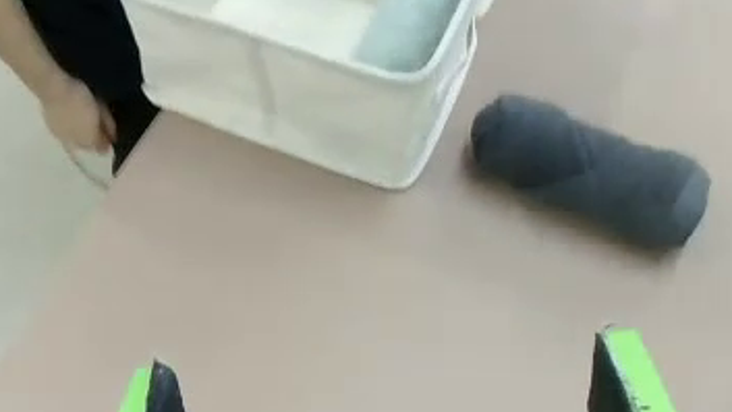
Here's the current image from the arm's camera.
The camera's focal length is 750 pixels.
**Width of the grey roll located at (594, 174) please. A rough figure will do.**
8 cm

**what is distance of the grey roll located at (594, 174) to the camera
A rough figure will do.**
58 cm

